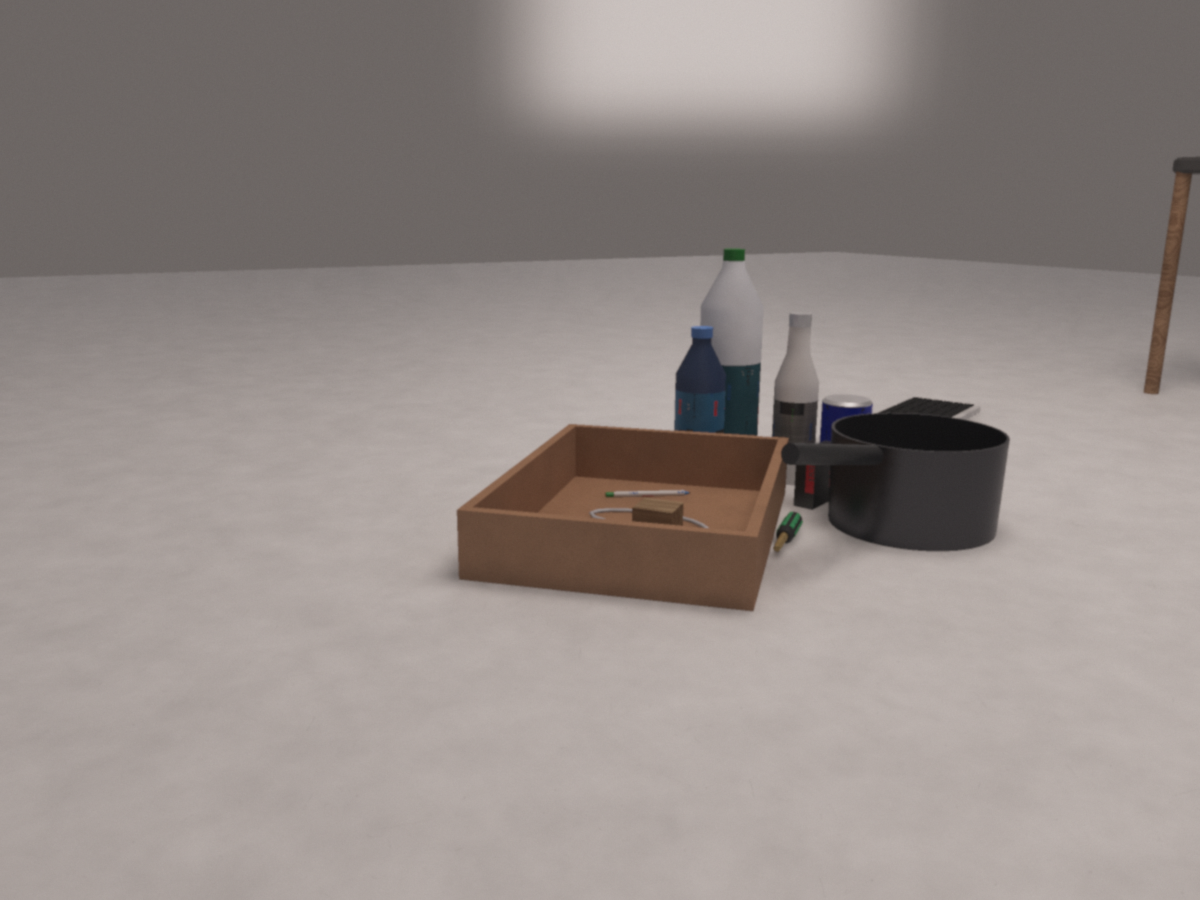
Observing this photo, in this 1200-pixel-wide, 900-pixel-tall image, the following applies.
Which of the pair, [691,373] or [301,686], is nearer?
[301,686]

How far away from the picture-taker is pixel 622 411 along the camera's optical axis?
1.78 m

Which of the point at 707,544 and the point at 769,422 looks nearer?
the point at 707,544

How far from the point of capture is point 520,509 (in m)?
1.13

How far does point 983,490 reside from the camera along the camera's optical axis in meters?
1.08

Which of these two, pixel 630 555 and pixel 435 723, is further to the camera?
pixel 630 555

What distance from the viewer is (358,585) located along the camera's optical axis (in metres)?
0.98

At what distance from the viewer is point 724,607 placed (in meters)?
0.93

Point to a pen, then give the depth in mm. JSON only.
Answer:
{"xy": [646, 493], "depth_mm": 1263}

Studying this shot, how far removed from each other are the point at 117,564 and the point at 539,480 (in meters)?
0.47

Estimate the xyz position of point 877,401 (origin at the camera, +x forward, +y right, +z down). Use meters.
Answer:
(1.885, 0.537, -0.094)

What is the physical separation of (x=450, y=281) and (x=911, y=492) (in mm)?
3676

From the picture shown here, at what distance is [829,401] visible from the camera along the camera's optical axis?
1284mm

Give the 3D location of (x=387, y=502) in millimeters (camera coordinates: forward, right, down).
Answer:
(1247, -272, 67)

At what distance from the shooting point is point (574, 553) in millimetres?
956

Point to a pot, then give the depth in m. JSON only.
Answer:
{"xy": [912, 481], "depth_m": 1.067}

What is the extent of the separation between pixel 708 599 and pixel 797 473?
349 mm

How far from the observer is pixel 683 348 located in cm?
253.6

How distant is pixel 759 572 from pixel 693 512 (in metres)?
0.25
